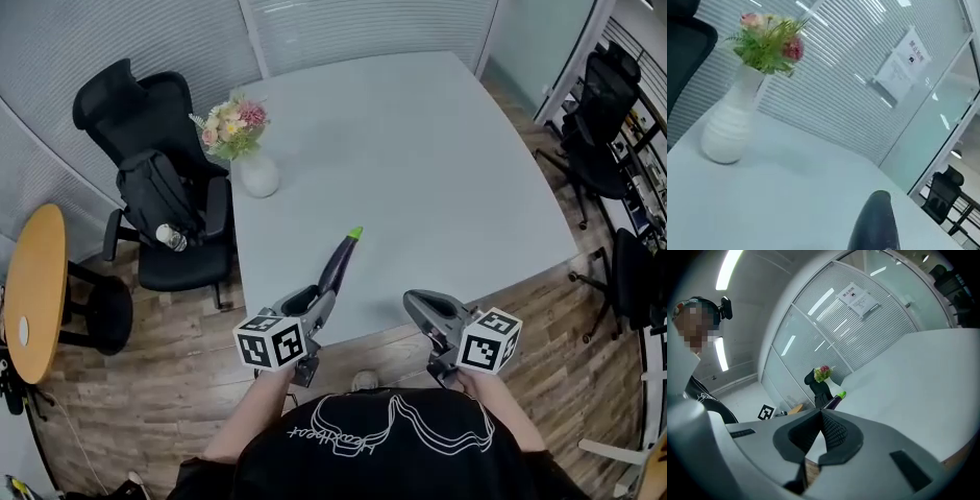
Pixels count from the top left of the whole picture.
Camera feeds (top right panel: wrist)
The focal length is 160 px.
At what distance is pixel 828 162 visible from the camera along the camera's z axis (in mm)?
697

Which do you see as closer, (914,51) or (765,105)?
(765,105)

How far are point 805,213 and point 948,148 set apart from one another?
2.137m

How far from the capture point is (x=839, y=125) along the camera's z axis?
3.677 ft

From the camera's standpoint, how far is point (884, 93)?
45.64 inches

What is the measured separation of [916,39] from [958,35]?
0.596m

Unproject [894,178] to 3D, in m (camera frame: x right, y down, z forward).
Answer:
(0.756, 0.563, 1.591)

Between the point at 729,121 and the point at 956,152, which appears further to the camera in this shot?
the point at 956,152

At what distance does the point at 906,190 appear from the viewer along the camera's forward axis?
177.9 centimetres

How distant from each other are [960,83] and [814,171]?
6.284 feet

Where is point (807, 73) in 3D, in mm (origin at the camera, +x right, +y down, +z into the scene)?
(-90, -280, 952)

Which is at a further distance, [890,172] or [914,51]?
[890,172]

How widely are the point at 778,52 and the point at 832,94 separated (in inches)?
28.83

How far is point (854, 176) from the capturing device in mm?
680

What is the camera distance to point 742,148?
38.0cm

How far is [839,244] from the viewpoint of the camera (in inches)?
10.35

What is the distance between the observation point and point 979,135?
362.5cm
